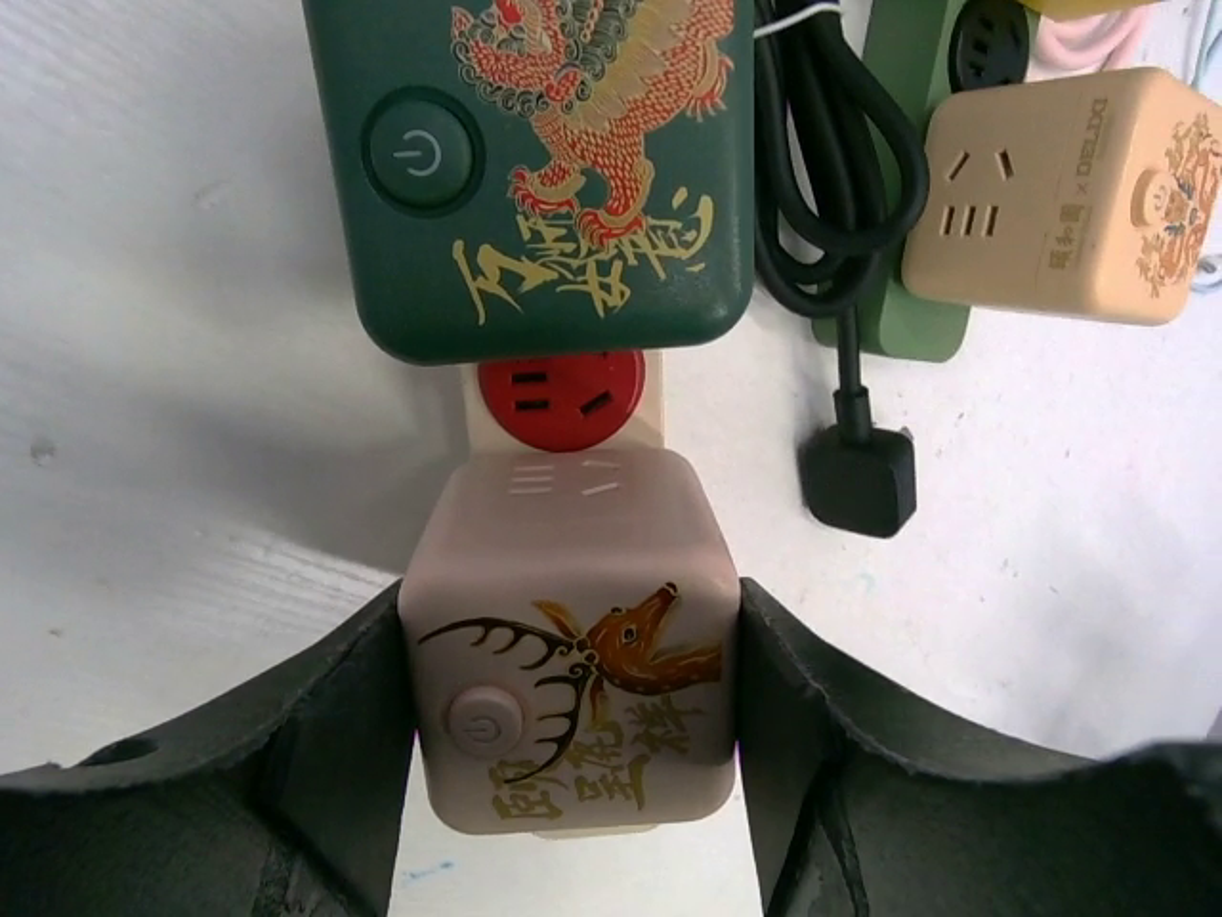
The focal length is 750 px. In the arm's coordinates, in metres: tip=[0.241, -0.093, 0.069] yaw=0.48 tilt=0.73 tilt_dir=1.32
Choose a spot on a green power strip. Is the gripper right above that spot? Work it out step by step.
Green power strip: at (905, 325)
Spot straight below the gripper: (467, 489)
Offset right in the picture ≈ 0.138 m
Offset up in the picture ≈ 0.039 m
Picture right, in the arm's axes = (cos(yaw), sin(yaw)) = (cos(0.48), sin(0.48)) = (0.887, 0.462)
Picture up, in the arm's axes = (-sin(yaw), cos(yaw)) = (-0.462, 0.887)
Move = offset right × picture right + offset up × picture up = 0.138 × (0.887, 0.462) + 0.039 × (-0.462, 0.887) = (0.104, 0.098) m
Target = tip + move = (0.241, -0.093) + (0.104, 0.098) = (0.345, 0.005) m
Length of the move = √(0.104² + 0.098²) = 0.143 m
Lined up (within 0.02 m)? 0.143 ≥ 0.02, so no
